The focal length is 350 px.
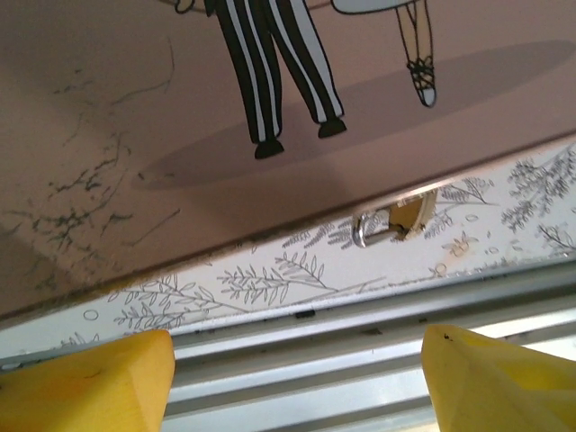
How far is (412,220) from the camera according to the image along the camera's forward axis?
16.7 centimetres

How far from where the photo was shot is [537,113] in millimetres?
82

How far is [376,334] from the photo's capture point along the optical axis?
193 millimetres

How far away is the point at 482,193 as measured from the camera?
0.177 meters

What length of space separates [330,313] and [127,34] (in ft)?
0.511

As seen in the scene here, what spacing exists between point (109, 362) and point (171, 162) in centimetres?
4.4

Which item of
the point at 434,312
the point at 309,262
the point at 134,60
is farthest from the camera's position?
the point at 434,312

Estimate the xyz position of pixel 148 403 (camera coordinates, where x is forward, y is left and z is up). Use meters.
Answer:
(0.080, 0.033, -0.043)

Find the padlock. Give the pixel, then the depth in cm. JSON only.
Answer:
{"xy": [397, 219], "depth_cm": 16.9}

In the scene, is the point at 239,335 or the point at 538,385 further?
the point at 239,335

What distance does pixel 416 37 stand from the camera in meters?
0.076

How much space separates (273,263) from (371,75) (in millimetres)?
113

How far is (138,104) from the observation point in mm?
71

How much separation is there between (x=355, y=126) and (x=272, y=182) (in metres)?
0.022

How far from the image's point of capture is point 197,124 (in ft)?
0.242

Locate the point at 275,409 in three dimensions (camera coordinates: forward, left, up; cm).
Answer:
(19.1, 0.8, -10.6)

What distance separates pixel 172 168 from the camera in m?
0.075

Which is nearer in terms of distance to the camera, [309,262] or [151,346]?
[151,346]
